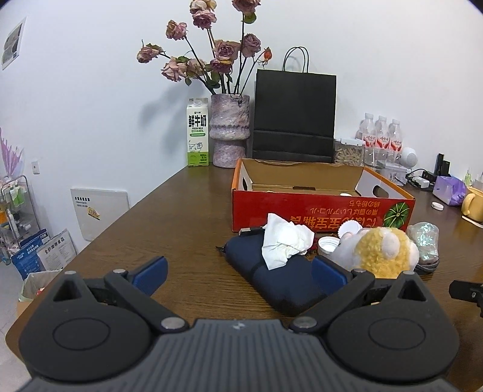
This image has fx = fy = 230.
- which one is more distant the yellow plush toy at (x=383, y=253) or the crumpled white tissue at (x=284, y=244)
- the crumpled white tissue
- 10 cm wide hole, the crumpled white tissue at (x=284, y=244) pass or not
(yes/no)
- yes
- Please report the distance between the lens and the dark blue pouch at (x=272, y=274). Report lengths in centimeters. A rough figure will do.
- 23 cm
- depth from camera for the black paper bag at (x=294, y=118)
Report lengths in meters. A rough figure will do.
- 0.65 m
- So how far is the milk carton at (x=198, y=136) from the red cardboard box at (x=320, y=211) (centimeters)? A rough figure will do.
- 53 cm
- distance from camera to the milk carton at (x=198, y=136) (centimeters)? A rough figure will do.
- 72 cm
